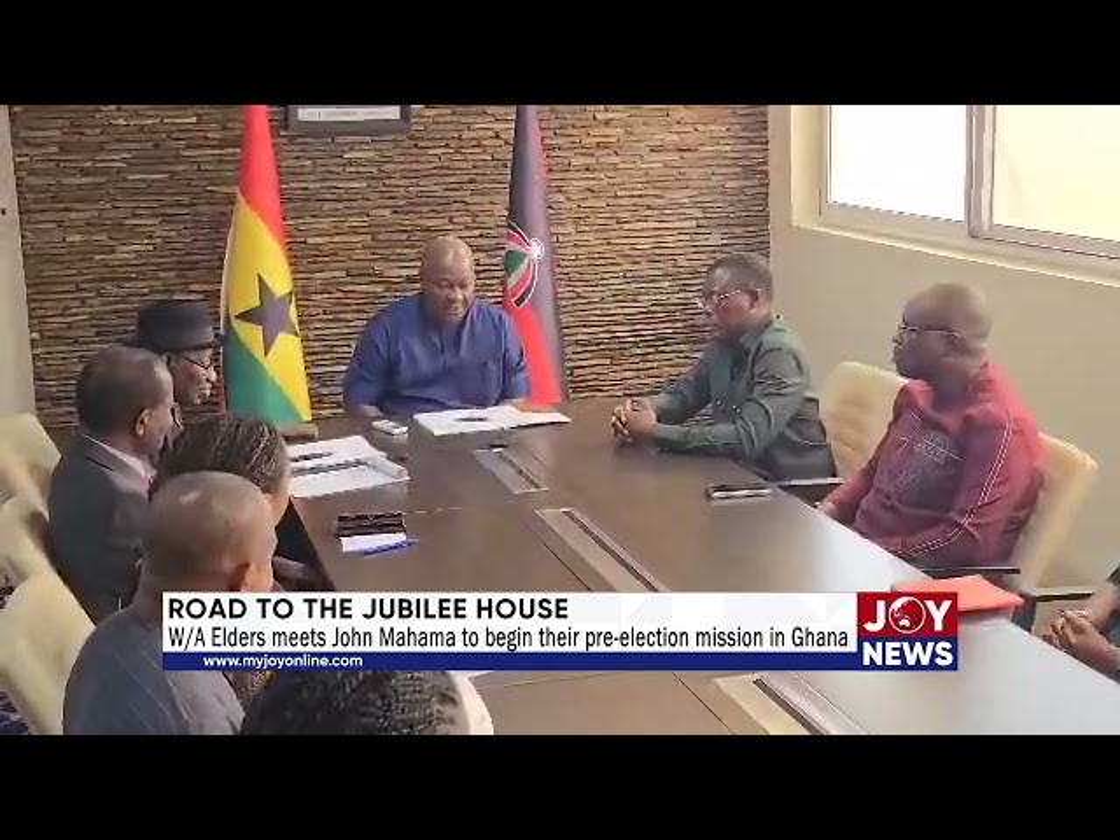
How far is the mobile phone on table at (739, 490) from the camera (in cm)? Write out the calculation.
Edge pixels: (705, 493), (773, 490)
Physical size ≈ 14.2 cm
Apparent size = √((773 − 705)² + (493 − 490)²) = 68 px
Focal length ≈ 1360 px
Depth = focal length × physical size ÷ apparent size = 1360 × 14.2 ÷ 68 = 284.0 cm
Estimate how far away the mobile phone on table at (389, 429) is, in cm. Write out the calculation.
Edge pixels: (370, 423), (407, 433)
Physical size ≈ 9.7 cm
Apparent size = √((407 − 370)² + (433 − 423)²) = 38 px
Depth = focal length × physical size ÷ apparent size = 1360 × 9.7 ÷ 38 = 347.2 cm
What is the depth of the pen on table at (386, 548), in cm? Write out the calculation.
Edge pixels: (363, 555), (415, 541)
Physical size ≈ 9.7 cm
Apparent size = √((415 − 363)² + (555 − 541)²) = 54 px
Depth = focal length × physical size ÷ apparent size = 1360 × 9.7 ÷ 54 = 244.3 cm
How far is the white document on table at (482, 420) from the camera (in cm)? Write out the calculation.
Edge pixels: (419, 425), (563, 414)
Physical size ≈ 37.1 cm
Apparent size = √((563 − 419)² + (425 − 414)²) = 144 px
Depth = focal length × physical size ÷ apparent size = 1360 × 37.1 ÷ 144 = 350.4 cm
